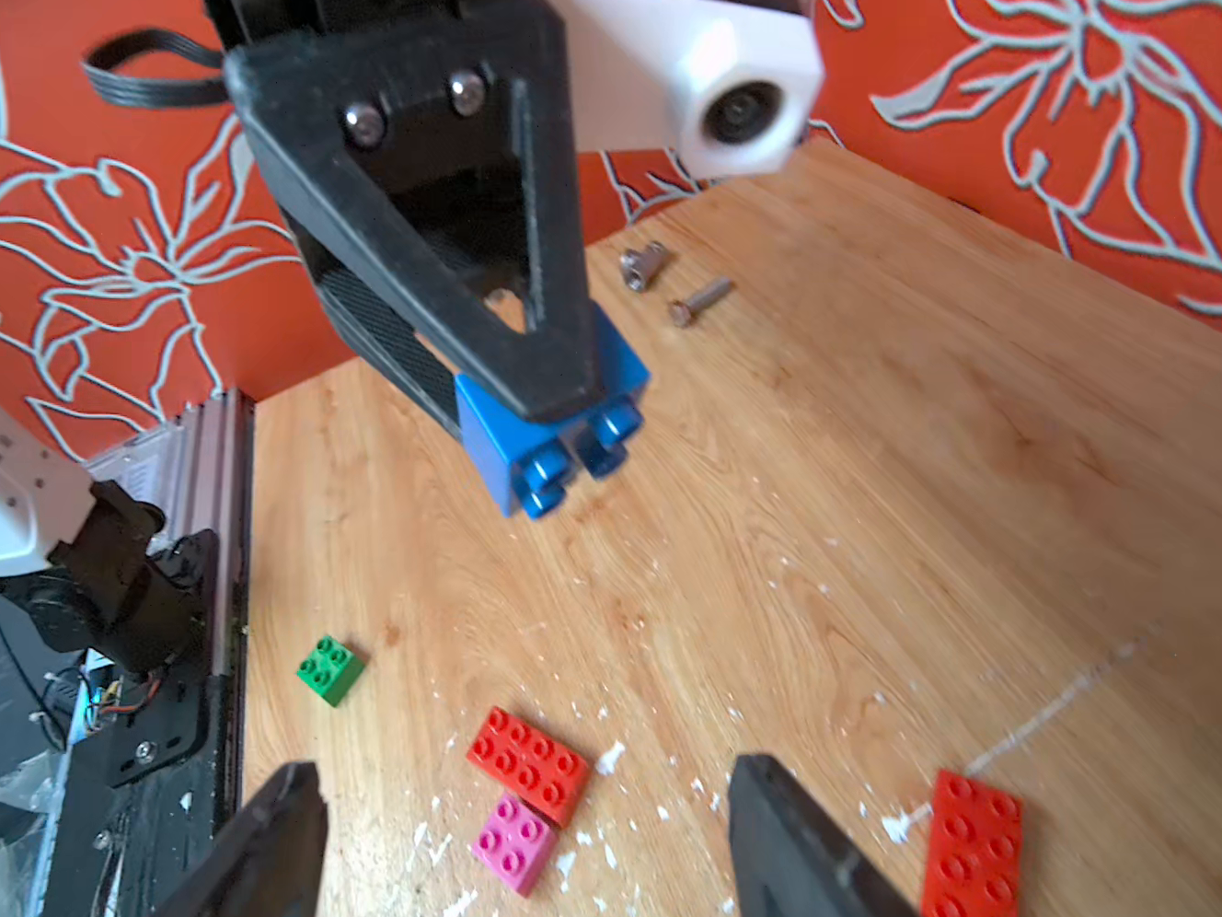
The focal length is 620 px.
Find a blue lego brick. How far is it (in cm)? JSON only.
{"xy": [522, 454], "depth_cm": 11.8}
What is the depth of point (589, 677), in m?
0.39
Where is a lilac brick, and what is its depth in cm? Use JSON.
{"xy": [516, 841], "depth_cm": 32.2}
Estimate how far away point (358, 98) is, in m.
0.12
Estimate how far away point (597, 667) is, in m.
0.39
